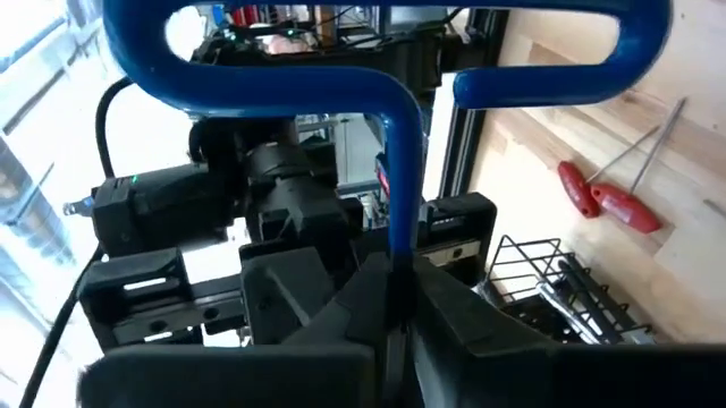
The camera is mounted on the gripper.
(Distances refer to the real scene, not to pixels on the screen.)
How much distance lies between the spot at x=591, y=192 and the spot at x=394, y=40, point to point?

The distance is about 317 mm.

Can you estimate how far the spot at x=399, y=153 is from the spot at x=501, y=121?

approx 549 mm

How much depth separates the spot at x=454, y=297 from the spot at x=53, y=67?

My estimate is 3338 mm.

